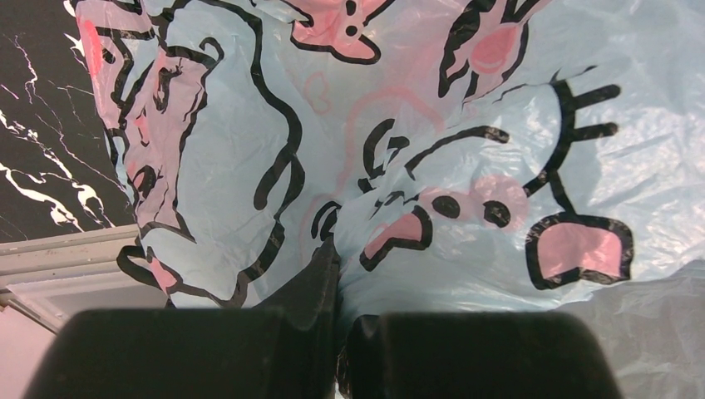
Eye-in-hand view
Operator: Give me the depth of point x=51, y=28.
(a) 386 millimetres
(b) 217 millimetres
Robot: (b)
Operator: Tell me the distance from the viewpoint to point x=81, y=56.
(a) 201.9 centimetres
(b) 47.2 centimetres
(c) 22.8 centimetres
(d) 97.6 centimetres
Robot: (c)
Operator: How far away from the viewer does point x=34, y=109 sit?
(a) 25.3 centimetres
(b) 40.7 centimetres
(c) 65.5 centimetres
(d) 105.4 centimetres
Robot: (a)
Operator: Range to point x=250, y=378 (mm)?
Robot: 31 millimetres
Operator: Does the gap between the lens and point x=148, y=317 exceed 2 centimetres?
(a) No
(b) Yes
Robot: (b)
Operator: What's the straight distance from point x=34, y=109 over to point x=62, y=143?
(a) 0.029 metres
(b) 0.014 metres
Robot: (a)
